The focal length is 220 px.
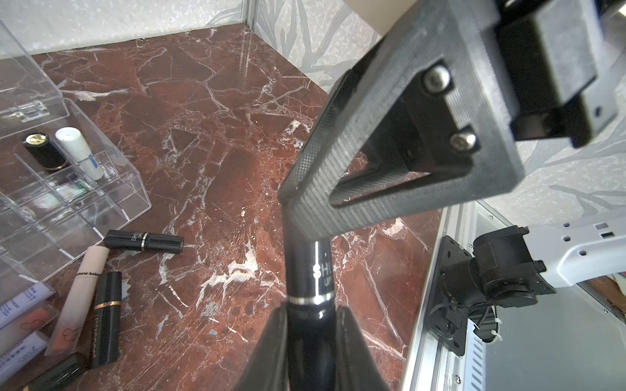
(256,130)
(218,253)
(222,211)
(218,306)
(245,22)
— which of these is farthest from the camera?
(245,22)

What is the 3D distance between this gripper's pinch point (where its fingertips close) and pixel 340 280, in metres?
0.257

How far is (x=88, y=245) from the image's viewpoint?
246 millimetres

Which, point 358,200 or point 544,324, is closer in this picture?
point 358,200

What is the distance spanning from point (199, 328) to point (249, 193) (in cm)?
18.2

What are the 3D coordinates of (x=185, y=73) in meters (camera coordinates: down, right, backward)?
(-0.228, -0.253, -0.440)

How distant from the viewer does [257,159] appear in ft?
1.306

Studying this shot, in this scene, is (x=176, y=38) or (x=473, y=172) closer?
(x=473, y=172)

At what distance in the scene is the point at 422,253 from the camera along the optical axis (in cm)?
42.9

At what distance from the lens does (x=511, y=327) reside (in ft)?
1.366

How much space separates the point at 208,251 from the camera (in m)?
0.291

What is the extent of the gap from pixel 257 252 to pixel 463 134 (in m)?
0.289

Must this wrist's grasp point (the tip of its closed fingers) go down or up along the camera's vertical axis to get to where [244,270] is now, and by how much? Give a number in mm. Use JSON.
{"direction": "down", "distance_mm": 46}

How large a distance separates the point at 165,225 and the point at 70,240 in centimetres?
8.9

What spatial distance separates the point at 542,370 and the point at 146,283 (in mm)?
649

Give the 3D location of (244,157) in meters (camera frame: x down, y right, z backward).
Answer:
(-0.061, -0.119, -0.389)

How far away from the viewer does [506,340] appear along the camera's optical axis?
1.299 ft

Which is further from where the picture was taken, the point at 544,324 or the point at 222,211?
the point at 544,324

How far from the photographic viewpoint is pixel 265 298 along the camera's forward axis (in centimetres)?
28.7

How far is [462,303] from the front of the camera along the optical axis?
368mm

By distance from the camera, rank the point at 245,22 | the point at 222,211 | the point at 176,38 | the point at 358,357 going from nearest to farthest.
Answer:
1. the point at 358,357
2. the point at 222,211
3. the point at 176,38
4. the point at 245,22

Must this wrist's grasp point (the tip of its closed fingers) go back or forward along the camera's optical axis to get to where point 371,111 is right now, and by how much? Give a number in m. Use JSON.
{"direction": "back", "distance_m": 0.026}

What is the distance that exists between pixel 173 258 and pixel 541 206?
0.794m

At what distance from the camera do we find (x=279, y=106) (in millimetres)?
498

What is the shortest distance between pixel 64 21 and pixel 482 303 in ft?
2.712

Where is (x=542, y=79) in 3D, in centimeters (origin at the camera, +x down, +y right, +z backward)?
(-3.2, 6.8, -6.4)

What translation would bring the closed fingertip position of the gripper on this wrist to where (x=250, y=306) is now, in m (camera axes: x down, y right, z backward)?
(0.082, -0.077, -0.181)
